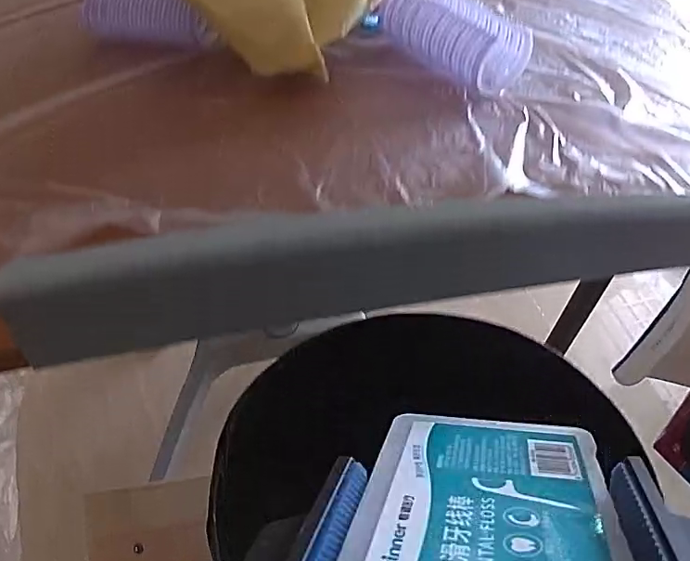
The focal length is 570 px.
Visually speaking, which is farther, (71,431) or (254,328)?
(71,431)

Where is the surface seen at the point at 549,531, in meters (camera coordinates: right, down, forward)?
(0.035, 0.045, 0.091)

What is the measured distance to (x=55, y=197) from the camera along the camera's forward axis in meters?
0.17

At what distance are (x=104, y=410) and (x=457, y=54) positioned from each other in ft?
2.90

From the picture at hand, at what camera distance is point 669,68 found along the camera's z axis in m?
0.30

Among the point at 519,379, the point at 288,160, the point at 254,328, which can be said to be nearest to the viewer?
the point at 254,328

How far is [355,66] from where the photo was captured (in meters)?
0.24

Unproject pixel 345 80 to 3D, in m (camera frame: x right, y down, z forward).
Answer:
(-0.003, -0.083, 0.229)

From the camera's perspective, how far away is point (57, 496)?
2.641 ft

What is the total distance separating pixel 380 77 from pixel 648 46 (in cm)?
21.3

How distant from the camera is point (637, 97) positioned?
26.1 centimetres

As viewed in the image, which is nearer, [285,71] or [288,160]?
[288,160]

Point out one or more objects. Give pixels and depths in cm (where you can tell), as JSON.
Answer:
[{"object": "clear dental floss box", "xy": [491, 550]}, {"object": "grey bar", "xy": [380, 270], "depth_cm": 15.4}, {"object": "black-lined trash bin", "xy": [343, 401], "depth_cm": 31.2}]

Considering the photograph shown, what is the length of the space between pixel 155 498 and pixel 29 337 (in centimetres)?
33.4

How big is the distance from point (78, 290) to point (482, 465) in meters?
0.10

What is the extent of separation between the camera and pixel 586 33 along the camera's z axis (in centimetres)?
30.9

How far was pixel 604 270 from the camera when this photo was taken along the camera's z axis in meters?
0.18

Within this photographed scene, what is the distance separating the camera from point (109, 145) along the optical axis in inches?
7.52
